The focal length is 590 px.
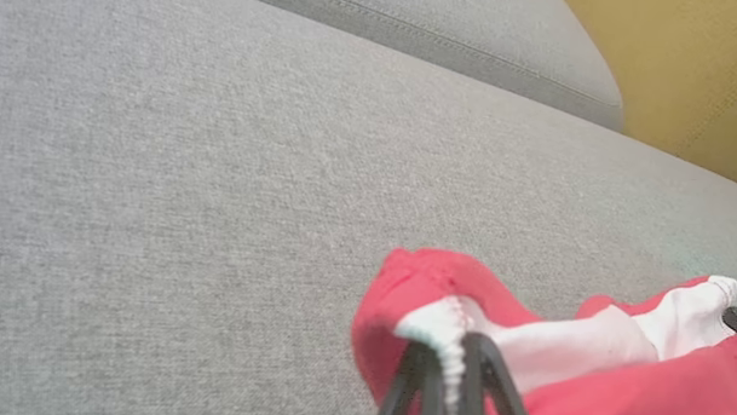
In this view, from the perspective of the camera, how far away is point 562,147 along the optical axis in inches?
15.91

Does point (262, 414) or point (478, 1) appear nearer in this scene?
point (262, 414)

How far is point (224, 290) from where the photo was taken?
0.189m

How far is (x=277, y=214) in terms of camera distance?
224mm

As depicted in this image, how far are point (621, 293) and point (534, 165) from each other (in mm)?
99

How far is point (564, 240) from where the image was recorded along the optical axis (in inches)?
11.78

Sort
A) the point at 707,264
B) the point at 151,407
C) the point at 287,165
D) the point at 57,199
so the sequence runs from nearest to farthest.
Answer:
the point at 151,407
the point at 57,199
the point at 287,165
the point at 707,264

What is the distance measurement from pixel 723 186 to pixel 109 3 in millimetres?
533

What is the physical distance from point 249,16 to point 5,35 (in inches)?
5.17

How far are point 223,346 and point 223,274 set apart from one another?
2.7 cm

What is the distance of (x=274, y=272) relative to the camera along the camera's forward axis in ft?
0.664

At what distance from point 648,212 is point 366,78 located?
0.668 feet

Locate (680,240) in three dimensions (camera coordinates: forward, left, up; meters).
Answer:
(0.372, -0.208, -0.020)

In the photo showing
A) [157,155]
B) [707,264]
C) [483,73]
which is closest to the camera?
[157,155]

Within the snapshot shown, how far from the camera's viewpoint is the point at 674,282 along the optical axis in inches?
12.81

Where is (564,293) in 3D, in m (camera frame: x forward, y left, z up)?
(0.266, -0.092, -0.039)

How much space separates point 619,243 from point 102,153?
0.260 metres

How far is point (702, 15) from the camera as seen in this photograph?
0.723m

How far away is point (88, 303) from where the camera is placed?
0.169 metres

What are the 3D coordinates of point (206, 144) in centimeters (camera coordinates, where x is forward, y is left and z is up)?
(23.6, 5.9, 2.2)

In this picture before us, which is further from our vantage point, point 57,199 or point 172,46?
point 172,46

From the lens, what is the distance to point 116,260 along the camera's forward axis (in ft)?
0.599
